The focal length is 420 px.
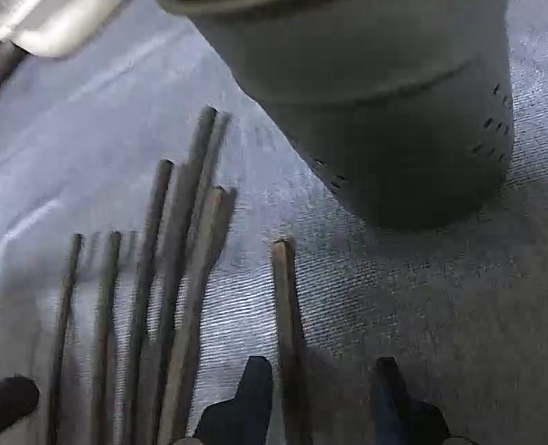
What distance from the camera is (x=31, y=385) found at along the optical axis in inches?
6.26

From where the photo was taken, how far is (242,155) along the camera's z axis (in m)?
0.191

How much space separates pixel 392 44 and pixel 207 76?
184 millimetres

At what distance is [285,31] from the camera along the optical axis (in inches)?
2.65

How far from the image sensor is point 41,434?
0.615 ft

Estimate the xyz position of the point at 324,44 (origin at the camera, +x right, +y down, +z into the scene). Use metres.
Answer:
(0.008, -0.031, 0.069)

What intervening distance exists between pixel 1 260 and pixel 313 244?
10.20 inches

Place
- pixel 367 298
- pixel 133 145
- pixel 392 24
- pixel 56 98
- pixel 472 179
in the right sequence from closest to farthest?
pixel 392 24, pixel 472 179, pixel 367 298, pixel 133 145, pixel 56 98

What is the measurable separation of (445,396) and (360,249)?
5.7 cm

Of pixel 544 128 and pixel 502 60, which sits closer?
pixel 502 60

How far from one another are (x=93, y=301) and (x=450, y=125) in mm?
184

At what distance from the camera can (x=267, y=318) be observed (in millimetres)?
148

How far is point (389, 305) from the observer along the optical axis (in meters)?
0.130

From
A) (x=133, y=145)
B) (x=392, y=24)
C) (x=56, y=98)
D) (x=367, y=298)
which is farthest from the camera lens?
(x=56, y=98)

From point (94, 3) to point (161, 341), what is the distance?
35.8 centimetres

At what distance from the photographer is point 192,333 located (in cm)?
15.9

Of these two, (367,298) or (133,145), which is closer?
(367,298)

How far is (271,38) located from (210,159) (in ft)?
0.437

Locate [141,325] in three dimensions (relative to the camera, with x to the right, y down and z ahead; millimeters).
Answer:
(-58, 43, 173)

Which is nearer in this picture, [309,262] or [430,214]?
[430,214]

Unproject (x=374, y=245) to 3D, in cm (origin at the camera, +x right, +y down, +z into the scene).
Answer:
(3.4, 0.8, 14.1)

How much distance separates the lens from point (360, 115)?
87 millimetres

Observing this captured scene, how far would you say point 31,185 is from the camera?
299mm
